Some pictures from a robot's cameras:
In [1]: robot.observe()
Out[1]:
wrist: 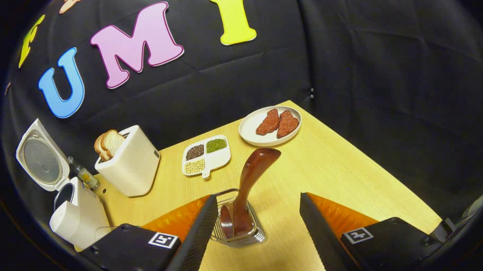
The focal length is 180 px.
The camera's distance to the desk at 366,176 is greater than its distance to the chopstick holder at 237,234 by 0.09m.
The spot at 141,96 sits 0.60m from the camera.
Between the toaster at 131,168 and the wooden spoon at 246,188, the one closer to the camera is the wooden spoon.
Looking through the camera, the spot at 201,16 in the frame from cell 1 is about 0.49m away.
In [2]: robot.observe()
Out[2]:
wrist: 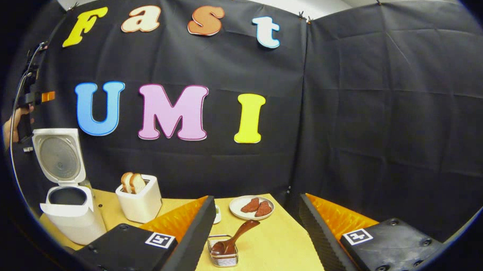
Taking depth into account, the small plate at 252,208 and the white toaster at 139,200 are 0.47m apart.
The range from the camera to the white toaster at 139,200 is 0.50m.
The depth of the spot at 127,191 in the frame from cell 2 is 0.50m.
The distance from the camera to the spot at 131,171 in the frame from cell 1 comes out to 0.40m.
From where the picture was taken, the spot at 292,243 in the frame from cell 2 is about 0.45m away.
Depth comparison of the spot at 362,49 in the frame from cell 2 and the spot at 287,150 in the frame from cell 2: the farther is the spot at 287,150 in the frame from cell 2.
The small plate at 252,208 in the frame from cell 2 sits 0.70m from the camera.
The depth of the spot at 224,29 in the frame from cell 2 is 0.82m.
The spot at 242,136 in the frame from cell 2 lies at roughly 0.94m from the camera.
